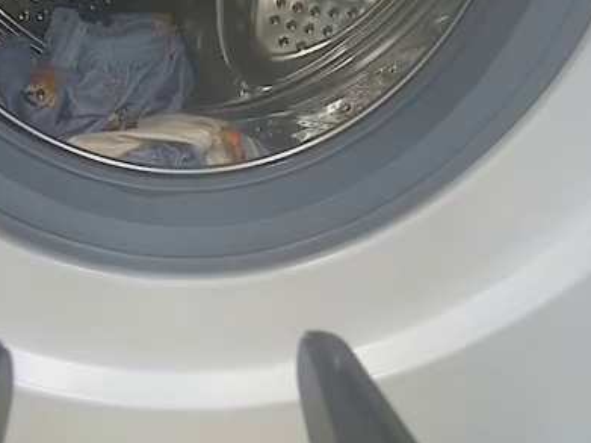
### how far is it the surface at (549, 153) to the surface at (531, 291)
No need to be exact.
7 cm

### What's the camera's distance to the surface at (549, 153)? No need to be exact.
35 cm

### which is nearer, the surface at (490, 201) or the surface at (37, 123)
The surface at (490, 201)

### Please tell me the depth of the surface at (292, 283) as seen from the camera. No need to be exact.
37 cm

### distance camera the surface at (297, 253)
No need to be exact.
36 cm

